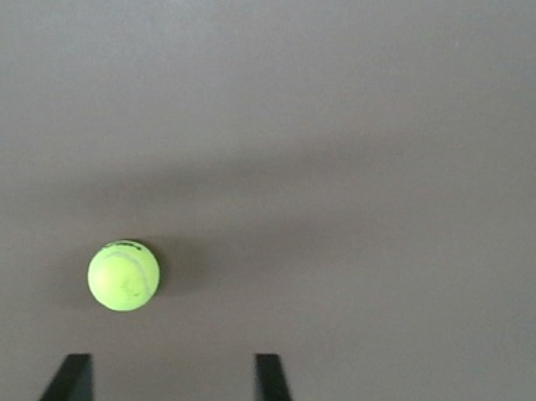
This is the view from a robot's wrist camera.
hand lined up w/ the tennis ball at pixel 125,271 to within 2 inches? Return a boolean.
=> false
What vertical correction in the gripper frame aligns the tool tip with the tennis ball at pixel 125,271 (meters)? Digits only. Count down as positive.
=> 0.049
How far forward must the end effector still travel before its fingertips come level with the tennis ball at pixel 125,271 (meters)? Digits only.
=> 0.311
